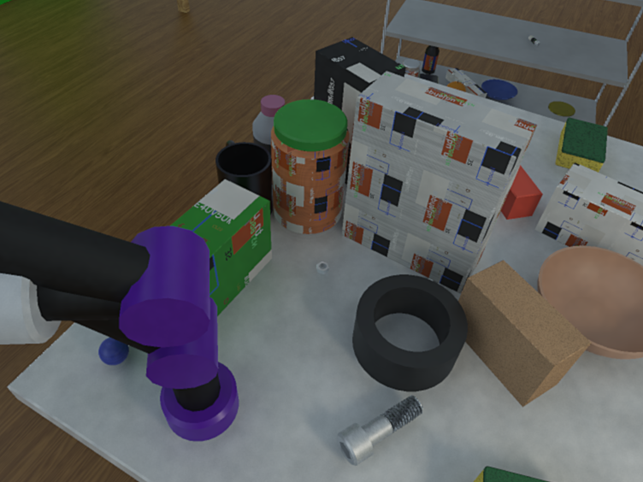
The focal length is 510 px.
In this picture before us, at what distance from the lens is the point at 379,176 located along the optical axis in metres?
0.548

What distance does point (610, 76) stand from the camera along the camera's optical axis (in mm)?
1532

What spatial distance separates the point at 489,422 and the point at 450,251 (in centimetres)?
17.7

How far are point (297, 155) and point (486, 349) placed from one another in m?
0.280

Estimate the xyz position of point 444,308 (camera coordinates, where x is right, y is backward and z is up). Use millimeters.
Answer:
(124, -521, -68)

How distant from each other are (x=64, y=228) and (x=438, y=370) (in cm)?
34.6

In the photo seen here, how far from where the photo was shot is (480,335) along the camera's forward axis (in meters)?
0.520

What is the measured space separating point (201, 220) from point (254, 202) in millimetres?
59

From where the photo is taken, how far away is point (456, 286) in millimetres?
588

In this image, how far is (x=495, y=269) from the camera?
51.1cm

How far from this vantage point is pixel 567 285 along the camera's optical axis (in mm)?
597

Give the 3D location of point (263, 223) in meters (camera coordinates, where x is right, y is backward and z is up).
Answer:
(-0.063, -0.555, 0.019)

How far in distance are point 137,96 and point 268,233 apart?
185.2 centimetres

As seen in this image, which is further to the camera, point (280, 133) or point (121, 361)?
point (280, 133)

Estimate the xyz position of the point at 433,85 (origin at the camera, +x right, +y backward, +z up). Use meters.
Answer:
(0.195, -0.898, 0.273)

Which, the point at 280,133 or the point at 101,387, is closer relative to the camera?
the point at 101,387

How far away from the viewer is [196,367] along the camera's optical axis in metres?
0.376

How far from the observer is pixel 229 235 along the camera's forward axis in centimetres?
50.7

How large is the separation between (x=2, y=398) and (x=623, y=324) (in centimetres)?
135.1

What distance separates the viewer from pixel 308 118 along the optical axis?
56.4 centimetres
